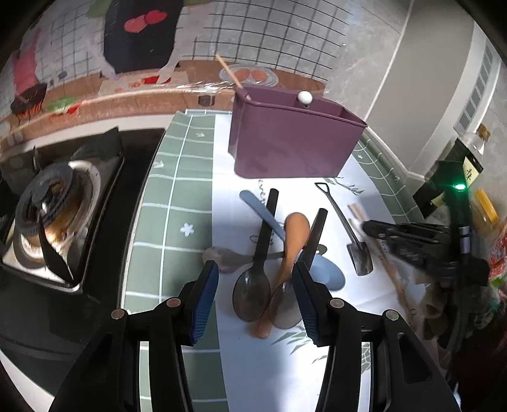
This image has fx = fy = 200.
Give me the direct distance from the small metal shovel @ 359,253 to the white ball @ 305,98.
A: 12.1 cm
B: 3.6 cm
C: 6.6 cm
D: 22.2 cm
D
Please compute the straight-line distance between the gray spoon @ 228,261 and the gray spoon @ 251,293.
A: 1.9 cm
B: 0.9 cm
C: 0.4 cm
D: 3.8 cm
D
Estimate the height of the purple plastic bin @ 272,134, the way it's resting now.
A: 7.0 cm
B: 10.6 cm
B
